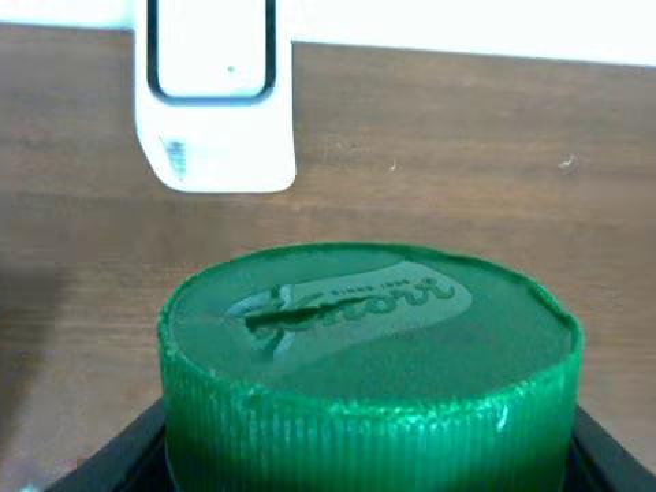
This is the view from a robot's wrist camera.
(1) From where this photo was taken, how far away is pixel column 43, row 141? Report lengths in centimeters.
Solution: 33.1 centimetres
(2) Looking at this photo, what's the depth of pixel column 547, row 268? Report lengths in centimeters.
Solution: 29.5 centimetres
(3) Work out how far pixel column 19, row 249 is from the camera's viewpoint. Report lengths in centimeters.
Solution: 30.3 centimetres
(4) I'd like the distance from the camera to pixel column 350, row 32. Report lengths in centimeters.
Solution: 35.3 centimetres
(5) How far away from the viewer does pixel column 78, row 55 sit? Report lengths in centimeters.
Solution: 35.7 centimetres
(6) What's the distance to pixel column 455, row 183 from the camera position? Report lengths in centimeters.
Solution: 31.8 centimetres
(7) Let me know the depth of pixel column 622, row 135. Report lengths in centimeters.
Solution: 33.1 centimetres
